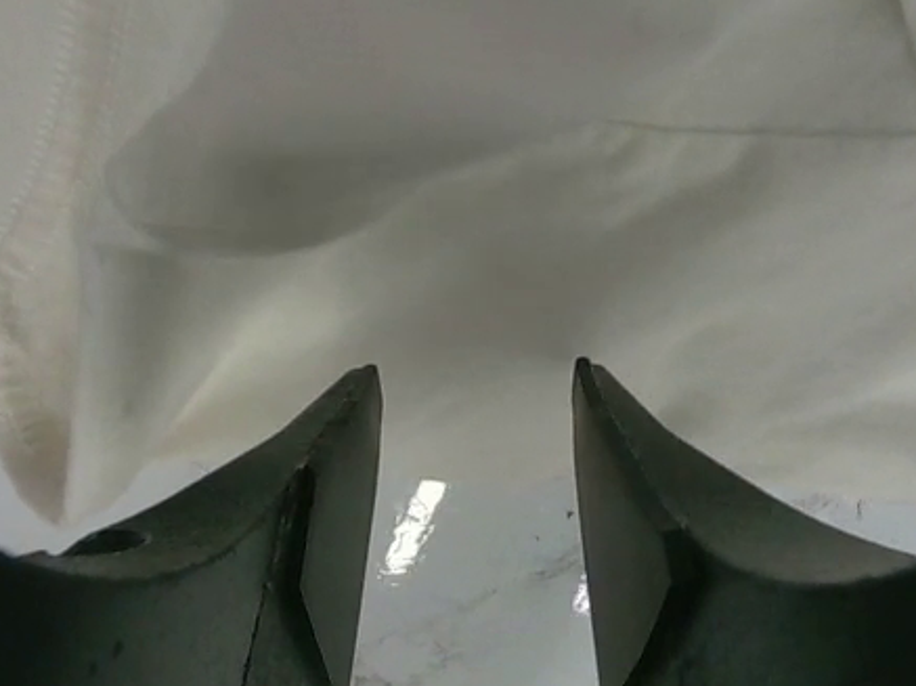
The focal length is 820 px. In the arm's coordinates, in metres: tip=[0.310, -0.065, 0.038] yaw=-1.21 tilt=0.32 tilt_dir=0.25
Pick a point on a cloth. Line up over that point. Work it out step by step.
Cloth: pixel (728, 91)
Where the gripper would land: (467, 301)
Offset right in the image ≈ 0.048 m
Offset up in the image ≈ 0.046 m
Image right, in the arm's axes = (cos(yaw), sin(yaw)) = (cos(-1.21), sin(-1.21)) = (0.353, -0.936)
Image up, in the arm's axes = (-sin(yaw), cos(yaw)) = (0.936, 0.353)
Move = offset right · image right + offset up · image up = 0.048 · (0.353, -0.936) + 0.046 · (0.936, 0.353) = (0.060, -0.029) m
Goal = tip + move = (0.310, -0.065) + (0.060, -0.029) = (0.370, -0.094) m
Length of the move = √(0.060² + (-0.029)²) = 0.067 m
Lined up already (within 0.02 m)? 0.067 ≥ 0.02, so no
